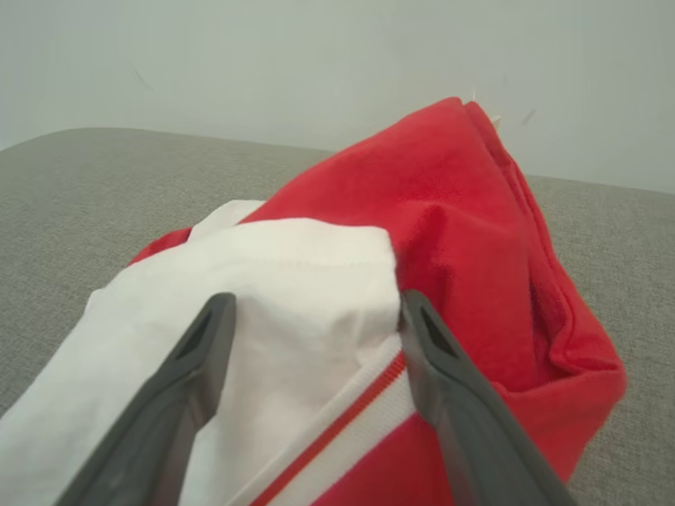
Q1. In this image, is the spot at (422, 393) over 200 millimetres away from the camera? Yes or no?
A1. no

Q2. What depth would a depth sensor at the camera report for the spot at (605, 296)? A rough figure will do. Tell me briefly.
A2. Approximately 199 millimetres.

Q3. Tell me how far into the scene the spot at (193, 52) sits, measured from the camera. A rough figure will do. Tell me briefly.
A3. It's roughly 597 millimetres from the lens.

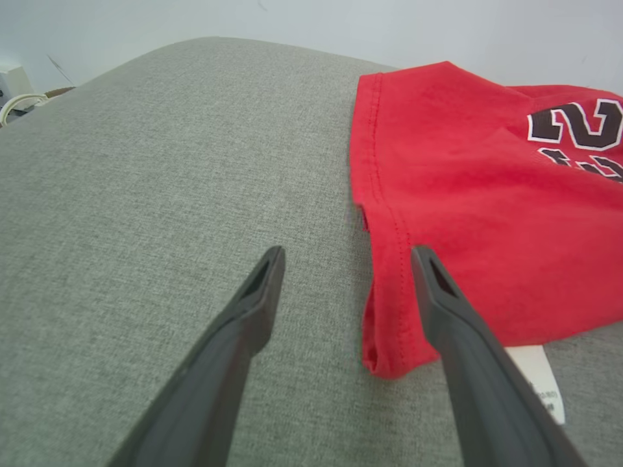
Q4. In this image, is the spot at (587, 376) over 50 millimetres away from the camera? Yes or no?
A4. yes

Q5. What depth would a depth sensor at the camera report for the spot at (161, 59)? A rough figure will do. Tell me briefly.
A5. Approximately 326 millimetres.

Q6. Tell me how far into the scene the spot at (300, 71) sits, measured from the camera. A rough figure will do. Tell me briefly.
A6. It's roughly 309 millimetres from the lens.

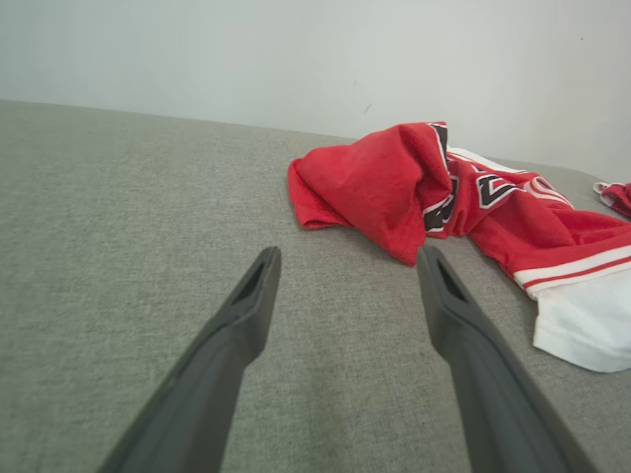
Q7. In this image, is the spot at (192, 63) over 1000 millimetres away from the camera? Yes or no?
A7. no

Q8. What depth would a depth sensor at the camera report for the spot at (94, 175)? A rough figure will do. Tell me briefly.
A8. Approximately 232 millimetres.

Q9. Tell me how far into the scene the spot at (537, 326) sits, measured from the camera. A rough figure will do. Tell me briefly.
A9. It's roughly 190 millimetres from the lens.

